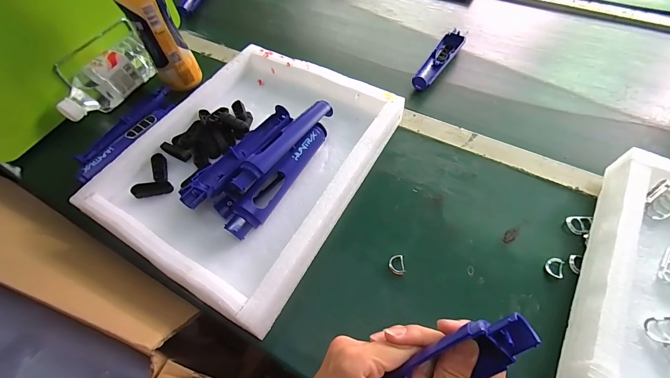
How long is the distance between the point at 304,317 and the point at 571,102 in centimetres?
51.9

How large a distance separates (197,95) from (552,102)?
0.558 m

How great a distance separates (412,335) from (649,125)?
1.694 ft

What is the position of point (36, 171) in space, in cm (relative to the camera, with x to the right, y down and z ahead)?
(-46.7, -2.8, 48.9)

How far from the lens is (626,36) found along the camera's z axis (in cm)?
58.2

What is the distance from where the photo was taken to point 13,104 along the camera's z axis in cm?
55.4

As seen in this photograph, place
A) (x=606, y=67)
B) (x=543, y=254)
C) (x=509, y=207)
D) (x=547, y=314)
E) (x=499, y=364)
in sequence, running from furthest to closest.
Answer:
(x=606, y=67) > (x=509, y=207) > (x=543, y=254) > (x=547, y=314) > (x=499, y=364)

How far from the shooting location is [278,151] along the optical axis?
376 millimetres

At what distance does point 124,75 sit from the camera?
0.506 meters

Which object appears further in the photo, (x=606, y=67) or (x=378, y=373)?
(x=606, y=67)

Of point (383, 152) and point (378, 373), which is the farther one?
point (383, 152)

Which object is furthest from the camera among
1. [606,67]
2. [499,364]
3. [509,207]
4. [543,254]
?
[606,67]

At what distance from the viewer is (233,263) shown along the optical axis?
35.2 cm

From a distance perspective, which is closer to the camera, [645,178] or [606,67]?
[645,178]

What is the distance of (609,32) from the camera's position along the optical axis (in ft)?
1.943

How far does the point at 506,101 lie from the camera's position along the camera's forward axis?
0.501m

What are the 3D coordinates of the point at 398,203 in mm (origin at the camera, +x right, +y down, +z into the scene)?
(82, 19, 402)

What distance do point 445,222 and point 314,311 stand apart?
0.617 feet

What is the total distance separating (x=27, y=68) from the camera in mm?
531

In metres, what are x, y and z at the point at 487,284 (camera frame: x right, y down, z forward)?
(0.168, 0.105, 0.344)

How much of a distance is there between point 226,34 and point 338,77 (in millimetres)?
326

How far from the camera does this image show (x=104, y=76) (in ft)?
1.621

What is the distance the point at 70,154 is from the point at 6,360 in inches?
11.48
